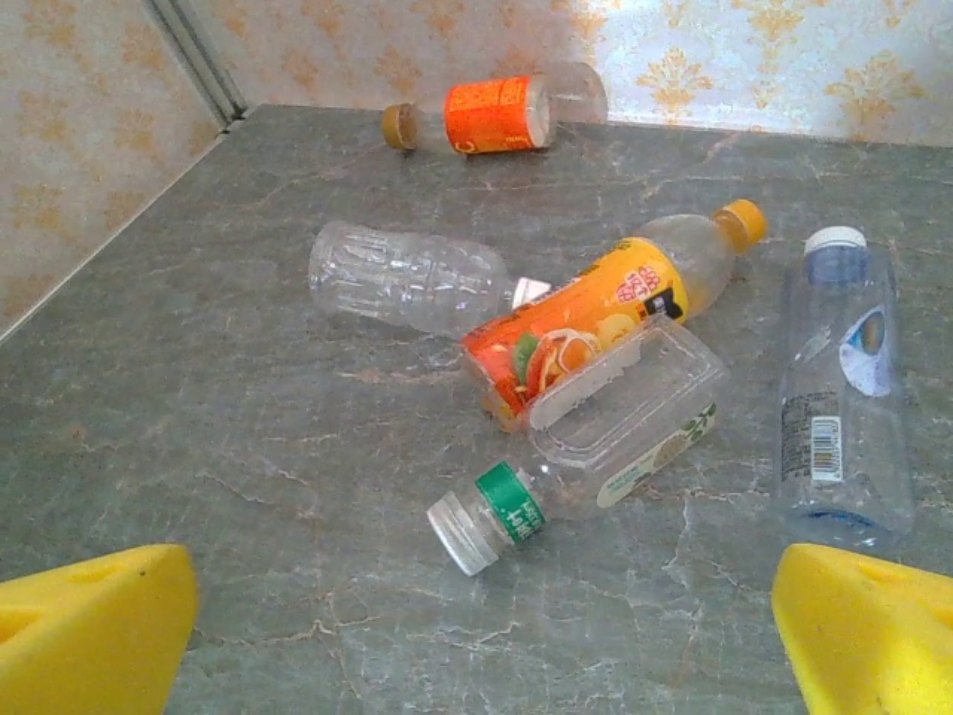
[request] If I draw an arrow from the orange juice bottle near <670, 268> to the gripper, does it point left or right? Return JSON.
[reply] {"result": "left"}
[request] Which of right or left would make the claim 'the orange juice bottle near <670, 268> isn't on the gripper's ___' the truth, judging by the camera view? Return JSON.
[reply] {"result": "left"}
